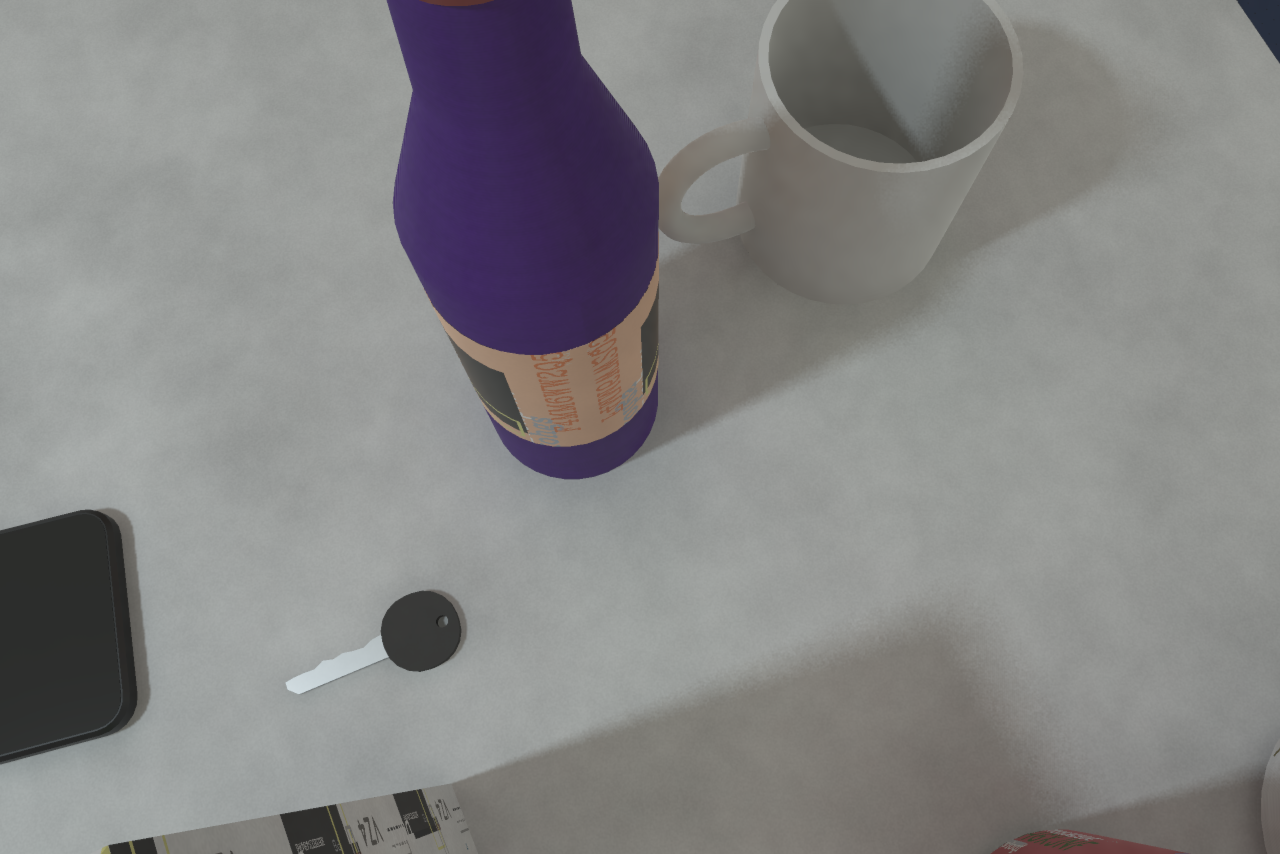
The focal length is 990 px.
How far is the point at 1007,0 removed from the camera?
0.404 metres

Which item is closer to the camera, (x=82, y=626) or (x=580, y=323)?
(x=580, y=323)

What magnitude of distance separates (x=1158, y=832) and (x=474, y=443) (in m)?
0.254

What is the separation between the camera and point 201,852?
0.454ft

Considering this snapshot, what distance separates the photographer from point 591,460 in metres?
0.325

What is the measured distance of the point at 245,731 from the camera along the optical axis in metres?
0.320

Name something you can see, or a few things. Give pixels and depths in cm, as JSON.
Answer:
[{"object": "mug", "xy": [861, 108], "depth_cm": 37.1}]

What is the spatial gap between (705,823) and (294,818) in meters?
0.165

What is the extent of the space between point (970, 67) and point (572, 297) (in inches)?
7.25

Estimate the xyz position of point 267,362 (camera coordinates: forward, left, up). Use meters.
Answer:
(0.360, 0.136, 0.023)

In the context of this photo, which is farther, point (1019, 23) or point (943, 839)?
point (1019, 23)

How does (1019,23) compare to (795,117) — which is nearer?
(795,117)

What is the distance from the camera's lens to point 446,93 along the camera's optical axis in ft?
0.545

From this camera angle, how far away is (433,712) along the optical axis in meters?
0.321

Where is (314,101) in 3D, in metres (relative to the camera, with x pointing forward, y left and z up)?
(0.394, 0.130, 0.130)

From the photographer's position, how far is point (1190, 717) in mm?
317

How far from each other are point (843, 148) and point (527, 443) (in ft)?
0.568

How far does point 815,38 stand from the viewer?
33.1cm
